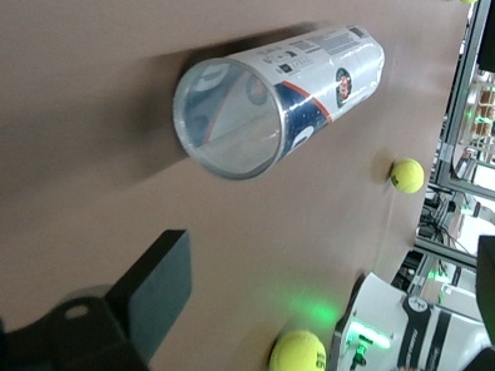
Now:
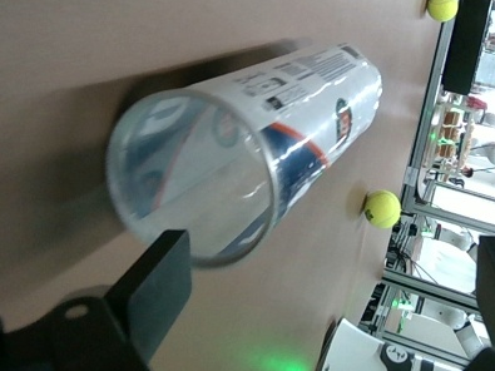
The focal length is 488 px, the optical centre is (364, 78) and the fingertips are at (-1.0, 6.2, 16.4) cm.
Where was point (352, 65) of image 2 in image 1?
[356, 43]
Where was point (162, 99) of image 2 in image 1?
[209, 65]
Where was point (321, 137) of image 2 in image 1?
[323, 96]
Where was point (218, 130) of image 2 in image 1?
[251, 91]
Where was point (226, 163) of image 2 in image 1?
[256, 115]
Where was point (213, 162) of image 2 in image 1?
[247, 113]
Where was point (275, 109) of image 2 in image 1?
[285, 72]
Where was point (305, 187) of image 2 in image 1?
[308, 131]
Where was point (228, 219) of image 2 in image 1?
[255, 152]
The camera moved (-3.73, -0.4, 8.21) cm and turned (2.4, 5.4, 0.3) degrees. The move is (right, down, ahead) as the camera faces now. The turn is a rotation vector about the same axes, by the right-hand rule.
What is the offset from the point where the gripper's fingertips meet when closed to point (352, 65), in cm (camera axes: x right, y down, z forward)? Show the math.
In image 1: (356, 43)
Lens distortion: small
With the camera's turn undone = (356, 43) rotated by (-2.4, -5.4, -0.3) degrees = (310, 64)
Parallax in x = 310 - 352 = -42 px
Pixels from centre = 310 - 364 = -54 px
Depth = (focal length · move right - pixels from centre · move ahead) / parallax = (488 · (-3.73) - (-54) · 8.21) / (-42) = (-1820.24 - (-443.34)) / (-42) = -1376.9 / (-42) = 32.8 cm
Right of the camera = (x - centre x) · depth / focal length = (352 - 364) · 32.8 / 488 = -0.8 cm
Down from the camera = (y - centre y) · depth / focal length = (65 - 78) · 32.8 / 488 = -0.9 cm
Offset = (right, down, depth) - fingertips = (-0.8, -0.9, 32.8) - (-1.0, 6.2, 16.4) = (0.2, -7.1, 16.4) cm
If I closed now, would that point be between the fingertips? no
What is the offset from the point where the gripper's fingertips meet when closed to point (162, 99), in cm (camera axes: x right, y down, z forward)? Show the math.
In image 1: (209, 65)
Lens distortion: small
With the camera's turn undone = (209, 65) rotated by (-2.4, -5.4, -0.3) degrees = (157, 86)
Parallax in y = 86 - 99 = -13 px
Pixels from centre = 86 - 78 = 8 px
Depth = (focal length · move down - pixels from centre · move ahead) / parallax = (488 · (-0.4) - 8 · 8.21) / (-13) = (-195.2 - 65.68) / (-13) = -260.88 / (-13) = 20.1 cm
Right of the camera = (x - centre x) · depth / focal length = (162 - 364) · 20.1 / 488 = -8.3 cm
Down from the camera = (y - centre y) · depth / focal length = (99 - 78) · 20.1 / 488 = 0.9 cm
Offset = (right, down, depth) - fingertips = (-8.3, 0.9, 20.1) - (-1.0, 6.2, 16.4) = (-7.3, -5.3, 3.7) cm
If I closed now, would that point be between the fingertips? no
